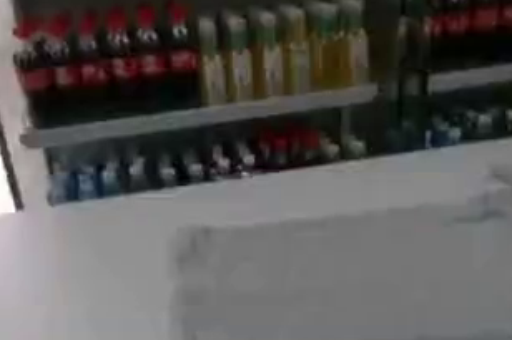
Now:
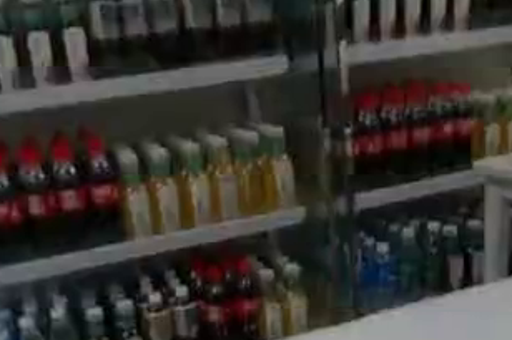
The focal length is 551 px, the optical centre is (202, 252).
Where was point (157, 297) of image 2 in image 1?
[225, 163]
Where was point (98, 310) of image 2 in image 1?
[172, 170]
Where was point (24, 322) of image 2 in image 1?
[106, 175]
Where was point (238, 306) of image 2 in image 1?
hidden
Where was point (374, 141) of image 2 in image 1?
[459, 20]
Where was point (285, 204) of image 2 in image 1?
[356, 82]
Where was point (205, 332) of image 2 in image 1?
hidden
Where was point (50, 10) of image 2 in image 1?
out of view
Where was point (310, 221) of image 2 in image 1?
[380, 100]
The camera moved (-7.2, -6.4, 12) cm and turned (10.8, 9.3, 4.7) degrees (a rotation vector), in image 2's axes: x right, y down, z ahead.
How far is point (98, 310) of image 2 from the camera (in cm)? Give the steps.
Same point in image 1: (172, 170)
Lens distortion: small
Corrected for the turn = (172, 170) rotated by (-10.8, -9.3, -4.7) degrees = (79, 280)
Parallax in y = 280 - 310 = -30 px
Pixels from centre = 280 - 252 = 28 px
Depth = (focal length * move down - pixels from centre * move ahead) / parallax = (551 * (-6.4) - 28 * 12) / (-30) = (-3526.4 - 336) / (-30) = -3862.4 / (-30) = 128.7 cm
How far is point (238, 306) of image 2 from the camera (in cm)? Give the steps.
Same point in image 1: hidden, so can't triangulate
Depth: about 136.4 cm
